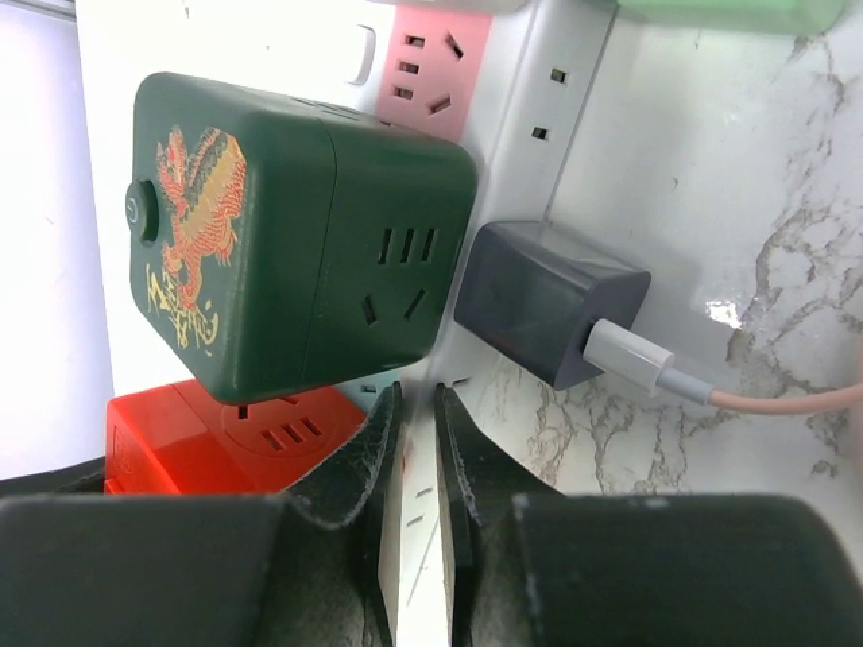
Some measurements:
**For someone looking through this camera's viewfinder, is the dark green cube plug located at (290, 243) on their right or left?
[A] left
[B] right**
A

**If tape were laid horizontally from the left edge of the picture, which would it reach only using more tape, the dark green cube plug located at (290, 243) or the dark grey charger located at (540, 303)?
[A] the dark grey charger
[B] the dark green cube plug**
A

